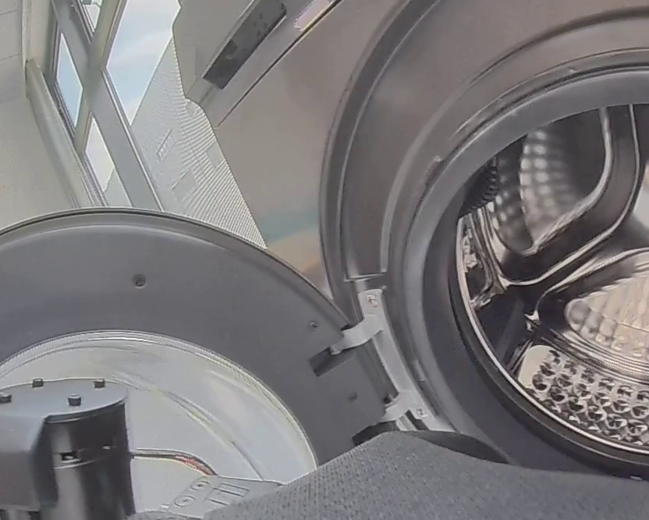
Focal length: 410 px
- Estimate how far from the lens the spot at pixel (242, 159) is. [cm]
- Estimated at 35.1 cm.
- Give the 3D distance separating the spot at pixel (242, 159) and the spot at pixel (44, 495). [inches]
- Close to 11.7 in.
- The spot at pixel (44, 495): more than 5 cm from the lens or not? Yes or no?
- yes
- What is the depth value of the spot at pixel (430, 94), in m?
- Roughly 0.210 m.
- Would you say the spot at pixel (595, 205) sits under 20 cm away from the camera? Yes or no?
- no
